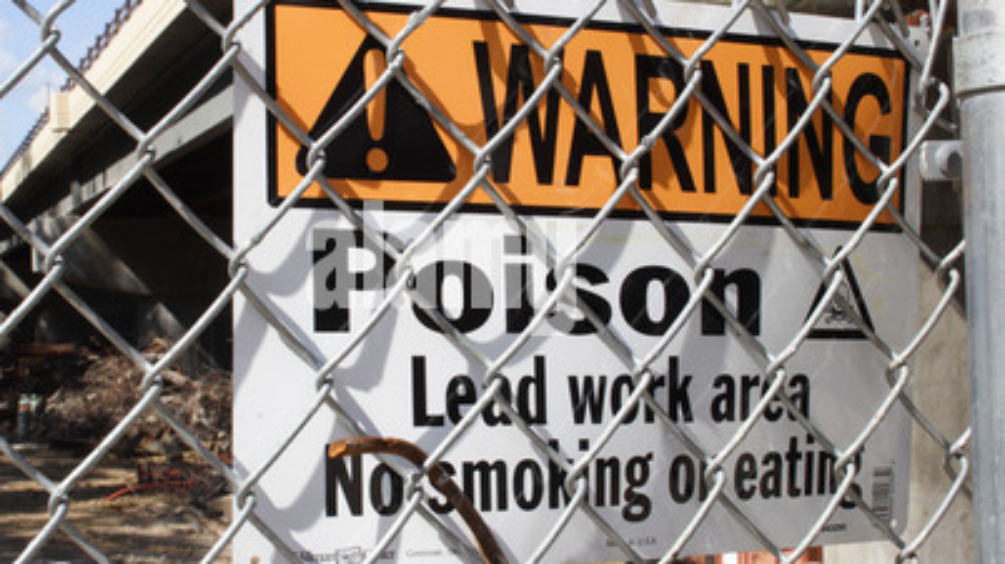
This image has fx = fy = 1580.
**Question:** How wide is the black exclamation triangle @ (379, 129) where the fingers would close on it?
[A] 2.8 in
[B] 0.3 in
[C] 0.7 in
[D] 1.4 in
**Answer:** A

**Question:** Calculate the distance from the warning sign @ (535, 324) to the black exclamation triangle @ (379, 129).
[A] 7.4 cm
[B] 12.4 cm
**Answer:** B

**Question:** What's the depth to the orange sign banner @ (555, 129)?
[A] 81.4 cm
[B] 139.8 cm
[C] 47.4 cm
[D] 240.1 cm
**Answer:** A

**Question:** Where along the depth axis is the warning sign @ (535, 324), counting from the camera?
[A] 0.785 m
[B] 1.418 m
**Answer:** A

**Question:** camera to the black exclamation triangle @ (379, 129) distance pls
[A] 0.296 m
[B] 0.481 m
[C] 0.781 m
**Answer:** C

